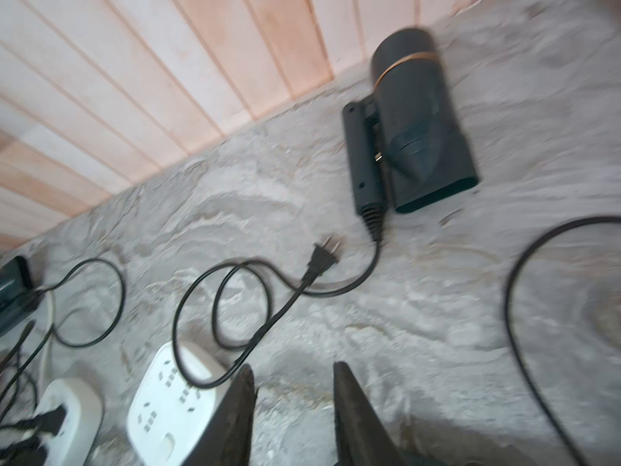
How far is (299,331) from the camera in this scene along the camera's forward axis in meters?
0.262

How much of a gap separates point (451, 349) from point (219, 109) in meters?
0.418

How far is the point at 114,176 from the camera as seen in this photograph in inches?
19.30

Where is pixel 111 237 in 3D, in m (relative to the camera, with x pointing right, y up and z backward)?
(-0.358, -0.006, -0.446)

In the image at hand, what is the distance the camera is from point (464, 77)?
0.290 m

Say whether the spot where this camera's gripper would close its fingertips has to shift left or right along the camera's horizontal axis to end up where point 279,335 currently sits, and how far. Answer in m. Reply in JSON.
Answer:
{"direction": "left", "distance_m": 0.028}

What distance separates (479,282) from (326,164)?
0.634 ft

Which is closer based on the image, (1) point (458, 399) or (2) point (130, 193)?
(1) point (458, 399)

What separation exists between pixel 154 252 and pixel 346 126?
326 millimetres

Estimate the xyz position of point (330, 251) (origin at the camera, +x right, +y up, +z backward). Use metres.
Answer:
(0.019, -0.017, -0.279)

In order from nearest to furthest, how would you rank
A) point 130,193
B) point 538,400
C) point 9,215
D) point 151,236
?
1. point 538,400
2. point 151,236
3. point 130,193
4. point 9,215

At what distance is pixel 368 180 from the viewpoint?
0.837ft

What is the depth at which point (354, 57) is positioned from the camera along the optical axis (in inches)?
14.22

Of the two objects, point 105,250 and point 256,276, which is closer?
point 256,276

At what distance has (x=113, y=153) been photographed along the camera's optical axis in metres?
0.449

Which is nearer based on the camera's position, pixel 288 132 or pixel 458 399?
pixel 458 399

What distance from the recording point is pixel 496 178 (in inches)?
9.54

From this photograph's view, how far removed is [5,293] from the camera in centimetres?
44.9

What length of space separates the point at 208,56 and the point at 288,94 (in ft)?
0.392

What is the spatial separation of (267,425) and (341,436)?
0.199 meters

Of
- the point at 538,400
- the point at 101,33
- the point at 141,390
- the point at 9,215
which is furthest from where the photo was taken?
the point at 9,215

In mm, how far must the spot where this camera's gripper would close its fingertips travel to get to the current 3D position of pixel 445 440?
168

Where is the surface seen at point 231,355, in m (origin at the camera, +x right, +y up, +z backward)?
(-0.087, -0.124, -0.281)

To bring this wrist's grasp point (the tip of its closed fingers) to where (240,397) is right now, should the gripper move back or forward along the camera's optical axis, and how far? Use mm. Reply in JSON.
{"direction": "back", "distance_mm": 20}

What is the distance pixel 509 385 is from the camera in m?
0.193

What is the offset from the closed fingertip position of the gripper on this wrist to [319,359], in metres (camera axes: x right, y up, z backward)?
(0.013, -0.060, -0.150)

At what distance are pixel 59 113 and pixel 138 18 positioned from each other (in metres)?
0.211
